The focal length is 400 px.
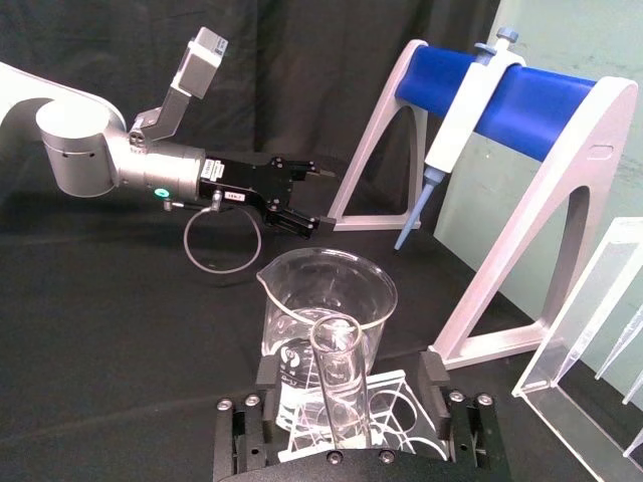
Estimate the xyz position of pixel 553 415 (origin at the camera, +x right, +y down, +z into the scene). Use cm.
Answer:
(20.7, 15.5, 35.0)

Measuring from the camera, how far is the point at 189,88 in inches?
12.75

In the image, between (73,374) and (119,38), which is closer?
(73,374)

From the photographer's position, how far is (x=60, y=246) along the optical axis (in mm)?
453

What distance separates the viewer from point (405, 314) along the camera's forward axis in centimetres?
45.8

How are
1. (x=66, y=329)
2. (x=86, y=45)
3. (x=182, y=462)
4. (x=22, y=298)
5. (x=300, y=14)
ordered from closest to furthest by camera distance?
(x=182, y=462) → (x=66, y=329) → (x=22, y=298) → (x=86, y=45) → (x=300, y=14)

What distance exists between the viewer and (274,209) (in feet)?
1.326

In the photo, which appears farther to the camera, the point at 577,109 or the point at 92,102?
the point at 92,102

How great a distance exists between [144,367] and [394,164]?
29.96 inches

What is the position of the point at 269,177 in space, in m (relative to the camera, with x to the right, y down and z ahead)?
(-0.056, -0.071, 0.433)

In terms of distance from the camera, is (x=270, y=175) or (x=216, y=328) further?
(x=270, y=175)

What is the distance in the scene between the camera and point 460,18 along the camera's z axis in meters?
0.794

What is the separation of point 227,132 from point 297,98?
6.54 inches

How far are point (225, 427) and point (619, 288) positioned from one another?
1.012 feet

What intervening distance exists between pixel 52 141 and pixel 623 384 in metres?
0.875

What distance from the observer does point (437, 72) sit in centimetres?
45.4

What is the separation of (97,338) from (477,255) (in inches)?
31.72

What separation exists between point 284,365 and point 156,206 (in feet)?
1.291

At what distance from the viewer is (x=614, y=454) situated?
32.2 cm

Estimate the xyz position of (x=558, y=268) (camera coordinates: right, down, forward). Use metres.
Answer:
(0.235, 0.027, 0.389)

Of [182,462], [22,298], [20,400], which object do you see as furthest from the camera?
[22,298]

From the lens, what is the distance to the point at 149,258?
0.461m

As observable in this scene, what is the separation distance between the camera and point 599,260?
0.291 m
